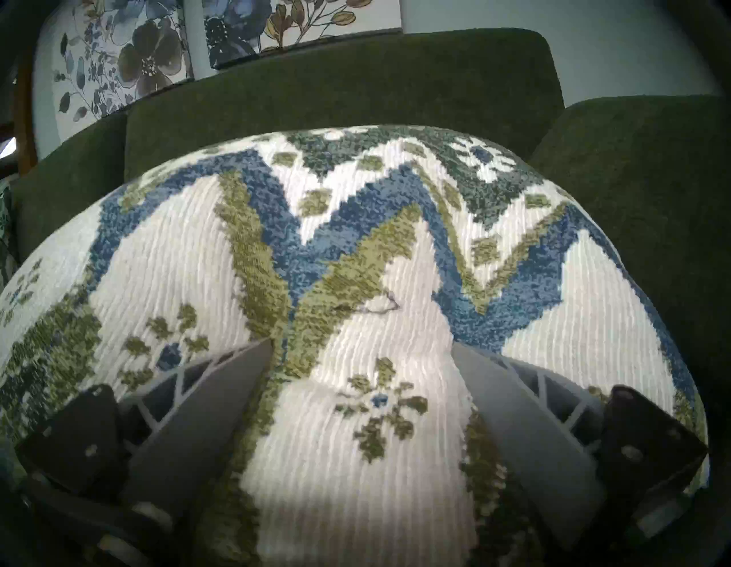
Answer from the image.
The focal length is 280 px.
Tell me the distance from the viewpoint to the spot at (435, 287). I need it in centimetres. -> The depth is 11 centimetres.
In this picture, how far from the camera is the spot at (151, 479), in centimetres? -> I'd say 5 centimetres.
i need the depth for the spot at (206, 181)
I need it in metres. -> Estimated at 0.11 metres.
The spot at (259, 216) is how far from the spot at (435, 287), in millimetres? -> I'd say 77 millimetres.
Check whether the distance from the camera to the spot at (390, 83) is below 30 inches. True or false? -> true
